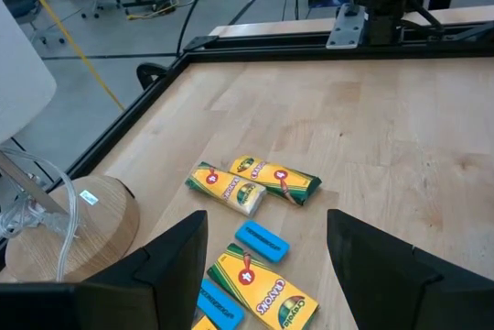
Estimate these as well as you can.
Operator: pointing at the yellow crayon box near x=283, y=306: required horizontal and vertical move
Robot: right by 2.6 centimeters, down by 13.0 centimeters
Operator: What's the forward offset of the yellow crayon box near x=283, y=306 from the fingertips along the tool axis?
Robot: 8.9 centimeters
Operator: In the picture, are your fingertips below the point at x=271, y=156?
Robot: yes
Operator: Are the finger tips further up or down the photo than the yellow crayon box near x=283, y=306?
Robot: up
